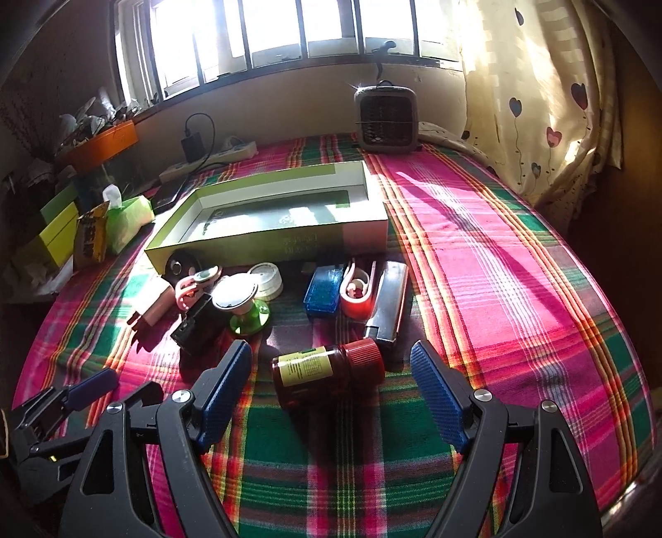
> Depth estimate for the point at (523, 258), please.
~19.6 cm
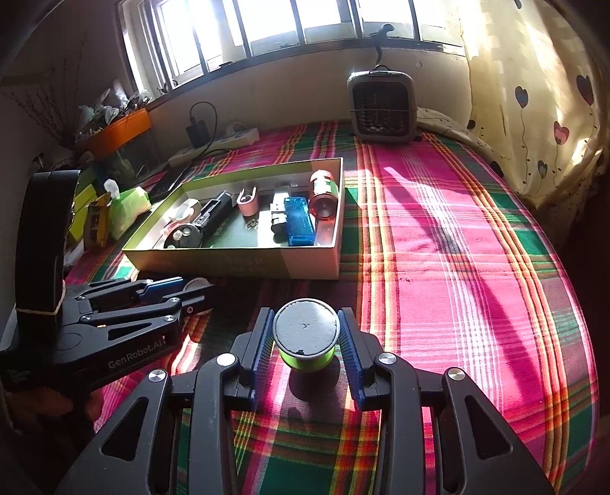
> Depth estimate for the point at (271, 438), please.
~10.3 cm
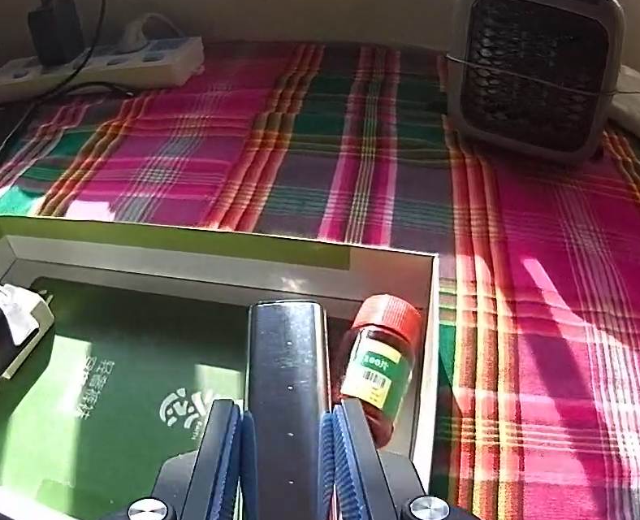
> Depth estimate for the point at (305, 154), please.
~33.2 cm
